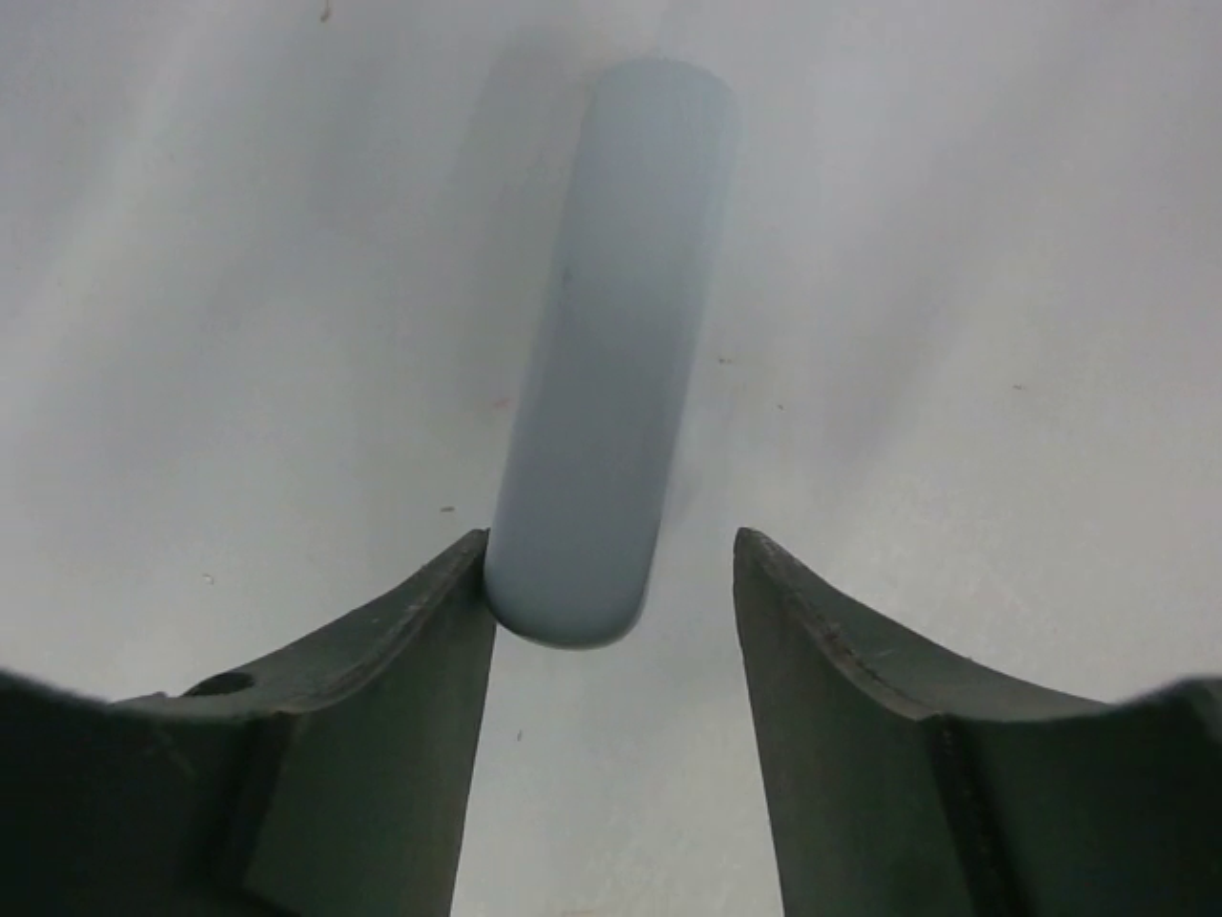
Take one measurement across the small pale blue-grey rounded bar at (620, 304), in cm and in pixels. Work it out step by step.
Physical span ~ 10.8 cm
Endpoints: (551, 644), (671, 62)
Span in pixels = sqrt((671 - 551)**2 + (644 - 62)**2) = 594 px
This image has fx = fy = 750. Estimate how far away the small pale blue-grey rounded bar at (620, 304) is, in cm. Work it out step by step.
Depth = focal length * physical span / span in pixels = 750 * 10.8 / 594 = 13.6 cm
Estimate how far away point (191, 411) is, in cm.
17.6
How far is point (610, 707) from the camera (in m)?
0.173
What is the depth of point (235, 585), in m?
0.177
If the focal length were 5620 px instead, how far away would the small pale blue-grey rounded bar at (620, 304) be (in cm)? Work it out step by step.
Depth = focal length * physical span / span in pixels = 5620 * 10.8 / 594 = 102.2 cm
